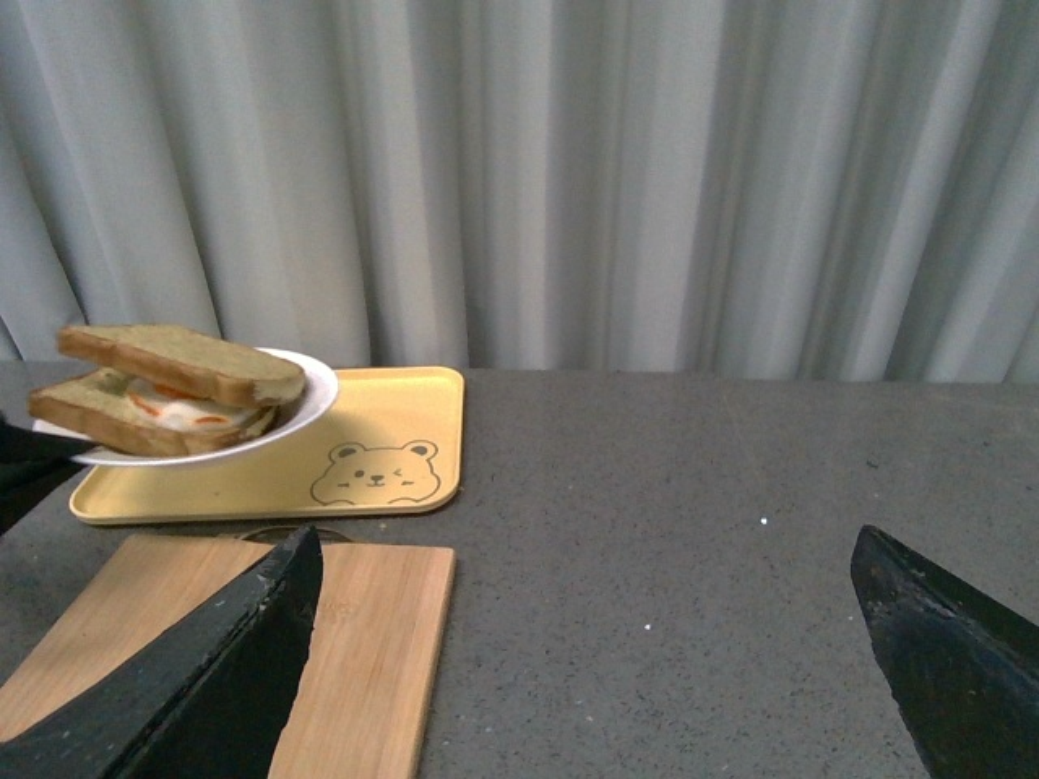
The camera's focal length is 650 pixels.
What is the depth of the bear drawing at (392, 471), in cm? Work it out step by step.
Real span ~ 9.6 cm
Opposite edges: (321, 475), (433, 470)
Span in pixels = sqrt((433 - 321)**2 + (475 - 470)**2) = 112 px
Depth = focal length * real span / span in pixels = 650 * 9.6 / 112 = 55.7 cm
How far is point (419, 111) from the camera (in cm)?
59.1
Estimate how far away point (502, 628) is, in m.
0.41
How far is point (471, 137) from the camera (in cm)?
63.6
